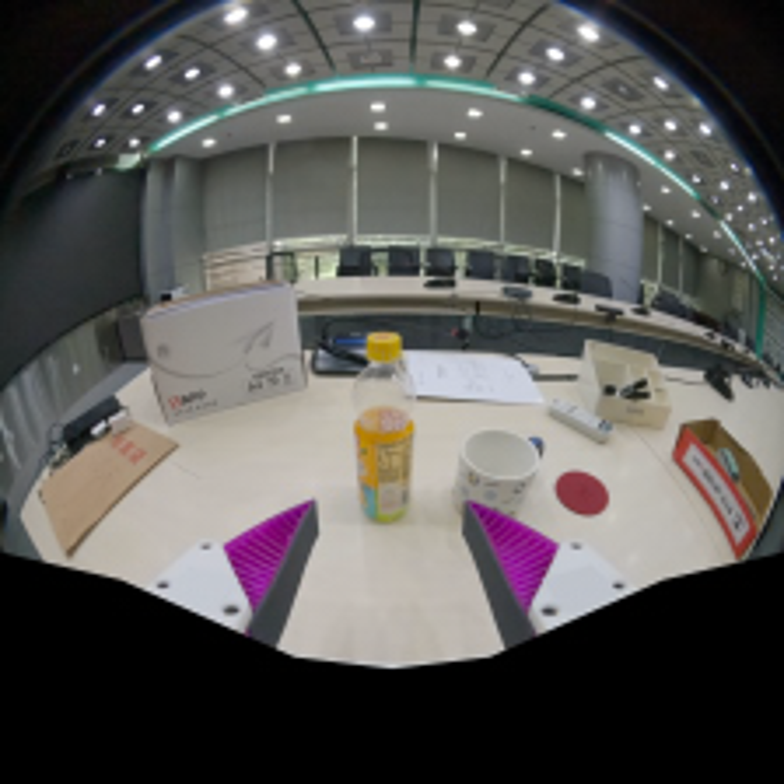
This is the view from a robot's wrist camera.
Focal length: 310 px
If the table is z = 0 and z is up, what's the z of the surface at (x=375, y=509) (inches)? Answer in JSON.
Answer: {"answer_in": 1.0}
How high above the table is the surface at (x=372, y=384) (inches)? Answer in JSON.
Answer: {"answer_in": 6.9}
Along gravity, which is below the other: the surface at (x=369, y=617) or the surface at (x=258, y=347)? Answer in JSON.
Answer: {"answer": "surface at (x=369, y=617)"}
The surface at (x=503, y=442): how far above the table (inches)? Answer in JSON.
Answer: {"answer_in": 2.6}
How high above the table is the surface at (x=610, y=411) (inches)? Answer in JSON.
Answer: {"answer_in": 0.9}
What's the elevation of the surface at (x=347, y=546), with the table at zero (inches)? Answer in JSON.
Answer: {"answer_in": 0.0}
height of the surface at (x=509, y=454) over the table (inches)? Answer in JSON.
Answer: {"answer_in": 2.0}
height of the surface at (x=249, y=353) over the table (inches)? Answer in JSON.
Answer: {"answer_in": 4.3}
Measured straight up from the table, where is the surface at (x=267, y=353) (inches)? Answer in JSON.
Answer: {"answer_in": 3.9}
